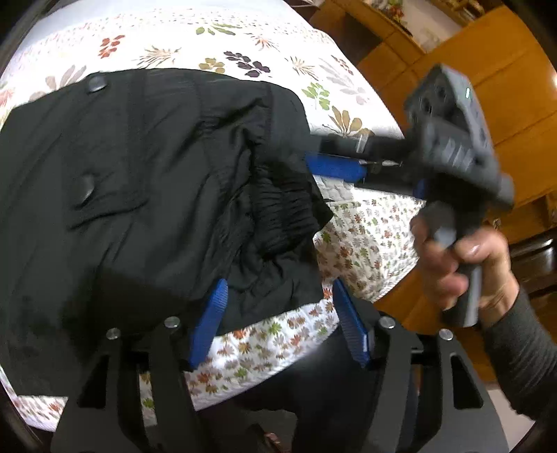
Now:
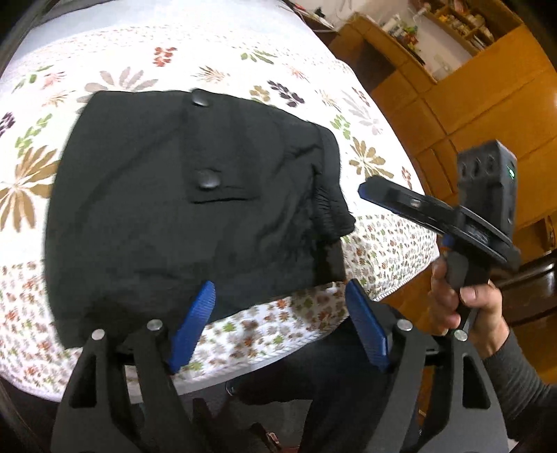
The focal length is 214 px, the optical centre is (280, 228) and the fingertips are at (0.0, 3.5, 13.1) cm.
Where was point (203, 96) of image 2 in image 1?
[104, 78]
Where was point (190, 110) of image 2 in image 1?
[80, 102]
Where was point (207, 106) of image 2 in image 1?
[102, 89]
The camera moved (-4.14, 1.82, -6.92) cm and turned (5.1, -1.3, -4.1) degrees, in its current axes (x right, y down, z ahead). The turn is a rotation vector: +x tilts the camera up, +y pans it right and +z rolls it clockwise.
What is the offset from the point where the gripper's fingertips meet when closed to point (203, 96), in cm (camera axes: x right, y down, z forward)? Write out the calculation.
Same point in image 1: (104, 78)
Lens distortion: too large to triangulate
Depth: about 16.9 cm
Right of the camera: about -7.4 cm
Down from the camera: about -12.8 cm
Offset = (right, down, depth) - fingertips = (-7.4, -12.8, 16.9) - (0.0, 3.5, 13.1) = (-7.4, -16.3, 3.8) cm
Would the fingertips close on that exact spot? no
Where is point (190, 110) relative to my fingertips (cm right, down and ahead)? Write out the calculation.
Same point in image 1: (80, 102)
Lens distortion: too large to triangulate
Depth: about 16.4 cm
Right of the camera: about -8.4 cm
Down from the camera: about -10.9 cm
Offset = (right, down, depth) - fingertips = (-8.4, -10.9, 16.4) - (0.0, 3.5, 13.1) = (-8.4, -14.4, 3.3) cm
Would the fingertips close on that exact spot? no
